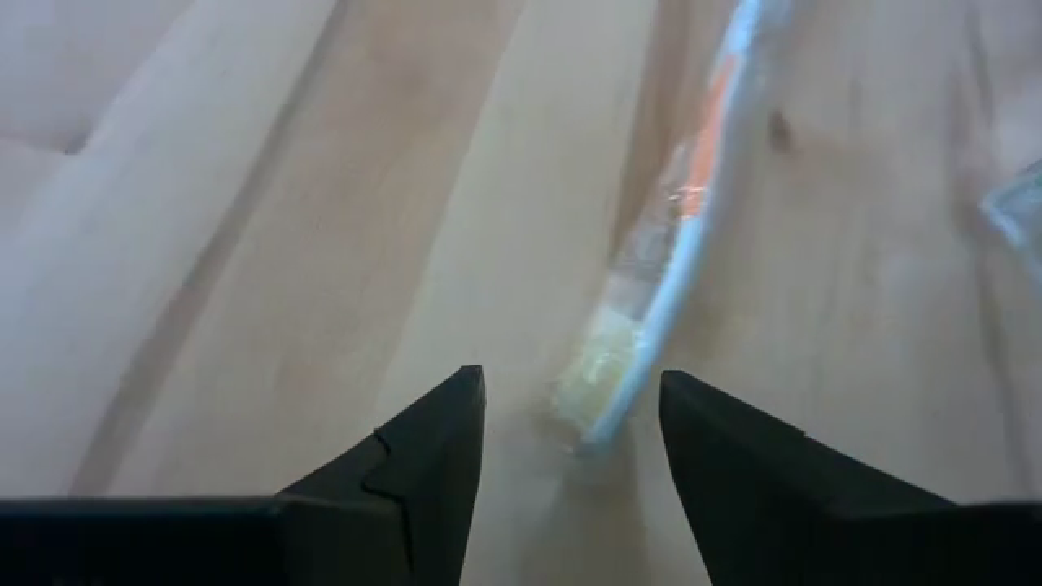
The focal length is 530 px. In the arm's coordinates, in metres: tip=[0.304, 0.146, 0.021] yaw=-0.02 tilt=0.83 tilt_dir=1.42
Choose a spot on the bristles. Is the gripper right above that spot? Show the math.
Bristles: at (598, 373)
Going straight down, the gripper lands at: (561, 408)
Offset right in the image ≈ 0.009 m
Offset up in the image ≈ 0.008 m
Image right, in the arm's axes = (cos(yaw), sin(yaw)) = (cos(-0.02), sin(-0.02)) = (1.000, -0.020)
Image up, in the arm's axes = (-sin(yaw), cos(yaw)) = (0.020, 1.000)
Move = offset right × image right + offset up × image up = 0.009 × (1.000, -0.020) + 0.008 × (0.020, 1.000) = (0.009, 0.008) m
New position = tip + move = (0.304, 0.146) + (0.009, 0.008) = (0.313, 0.154) m
Length of the move = √(0.009² + 0.008²) = 0.012 m
Lined up (within 0.02 m)? 0.012 < 0.02, so yes
